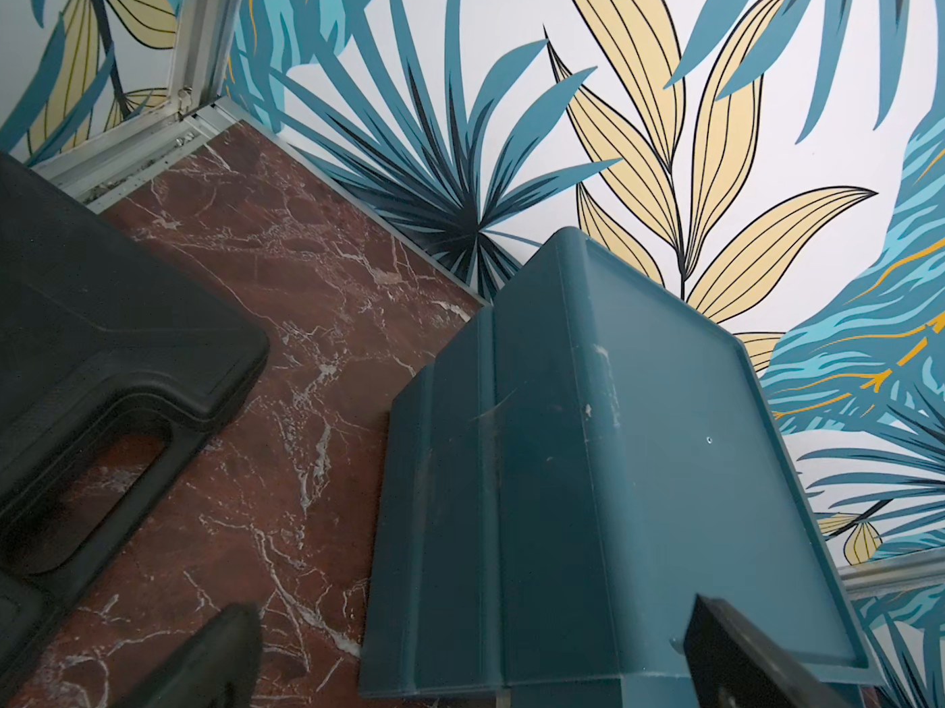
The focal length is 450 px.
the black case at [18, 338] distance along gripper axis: 13.7 cm
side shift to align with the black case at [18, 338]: 21.9 cm to the left
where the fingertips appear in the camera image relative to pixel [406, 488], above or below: below
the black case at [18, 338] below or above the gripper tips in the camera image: above
